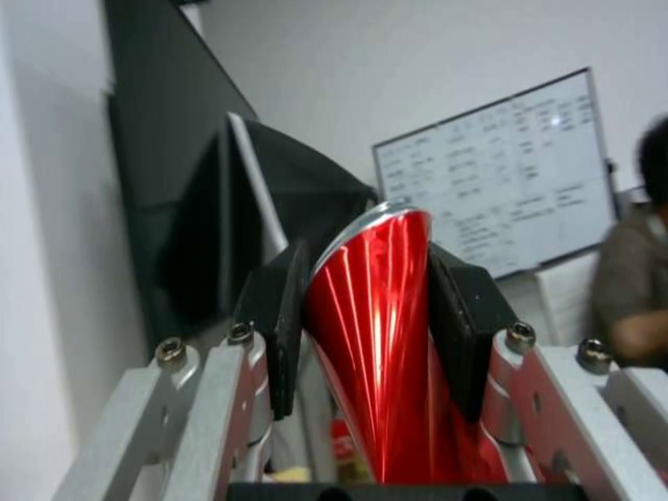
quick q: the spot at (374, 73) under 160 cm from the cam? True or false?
False
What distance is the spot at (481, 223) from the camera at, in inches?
86.9 in
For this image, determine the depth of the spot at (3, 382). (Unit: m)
0.567 m
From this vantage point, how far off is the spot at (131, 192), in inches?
23.1 in
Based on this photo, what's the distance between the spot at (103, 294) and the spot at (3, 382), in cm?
17.4 cm
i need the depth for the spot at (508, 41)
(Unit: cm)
225.6 cm
